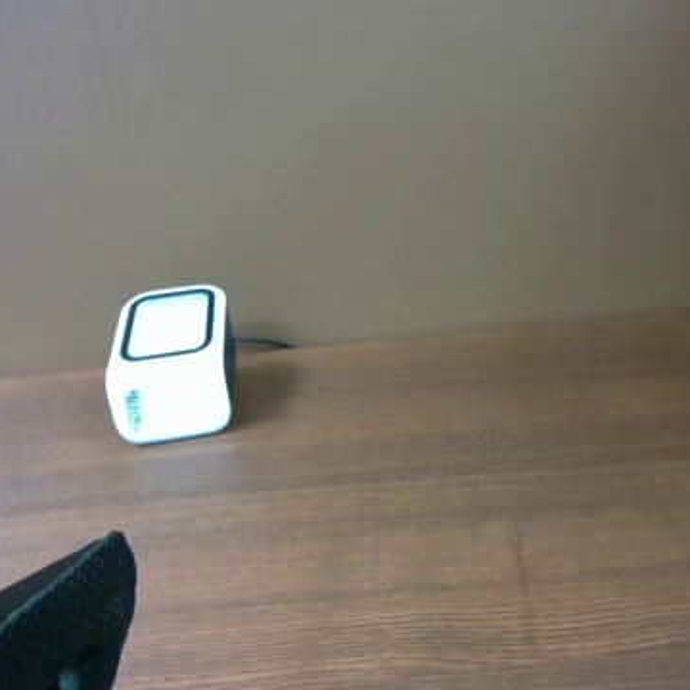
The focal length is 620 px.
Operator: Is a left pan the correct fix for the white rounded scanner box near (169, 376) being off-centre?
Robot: yes
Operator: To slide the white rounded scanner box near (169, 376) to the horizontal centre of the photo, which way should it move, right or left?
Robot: right
